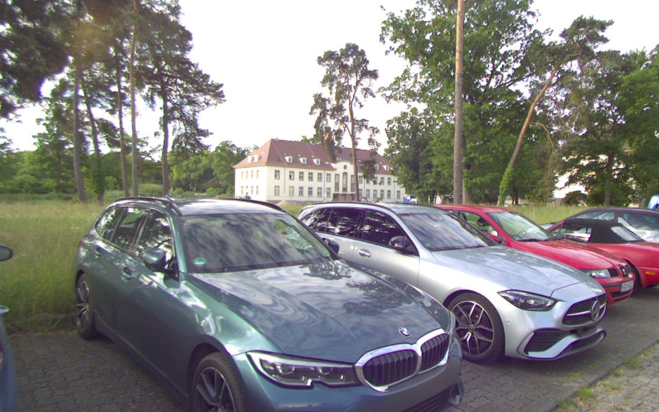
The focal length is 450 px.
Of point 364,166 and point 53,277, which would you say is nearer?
point 53,277

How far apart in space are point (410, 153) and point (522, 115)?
87.7 feet

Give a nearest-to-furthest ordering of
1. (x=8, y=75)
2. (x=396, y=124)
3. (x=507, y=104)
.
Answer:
(x=8, y=75)
(x=507, y=104)
(x=396, y=124)

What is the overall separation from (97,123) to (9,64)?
151 ft

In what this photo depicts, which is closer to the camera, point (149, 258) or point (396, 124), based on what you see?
point (149, 258)

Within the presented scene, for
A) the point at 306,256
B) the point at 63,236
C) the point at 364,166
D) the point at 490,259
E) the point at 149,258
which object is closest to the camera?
the point at 149,258

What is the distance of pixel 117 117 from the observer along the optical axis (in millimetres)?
42283

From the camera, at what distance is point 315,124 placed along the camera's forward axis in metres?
57.7

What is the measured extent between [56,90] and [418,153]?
174 ft

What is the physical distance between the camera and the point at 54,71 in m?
7.11

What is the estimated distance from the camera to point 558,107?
151 feet

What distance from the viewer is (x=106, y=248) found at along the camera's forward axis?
14.5 ft

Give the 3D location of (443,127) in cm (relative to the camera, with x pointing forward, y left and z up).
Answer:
(5159, -1319, 869)

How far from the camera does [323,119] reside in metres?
59.6

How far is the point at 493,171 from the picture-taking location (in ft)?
160

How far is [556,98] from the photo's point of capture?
4497 cm

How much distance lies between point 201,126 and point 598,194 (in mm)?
53366

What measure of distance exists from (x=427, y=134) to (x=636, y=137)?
29.0 metres

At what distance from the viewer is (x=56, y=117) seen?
46.0 meters

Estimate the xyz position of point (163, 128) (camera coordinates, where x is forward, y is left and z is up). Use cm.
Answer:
(4547, 1641, 744)

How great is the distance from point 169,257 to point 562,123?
50332 mm

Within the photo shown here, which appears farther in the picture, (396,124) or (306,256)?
(396,124)

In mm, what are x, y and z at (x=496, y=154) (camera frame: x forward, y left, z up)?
(49380, -18586, 5496)
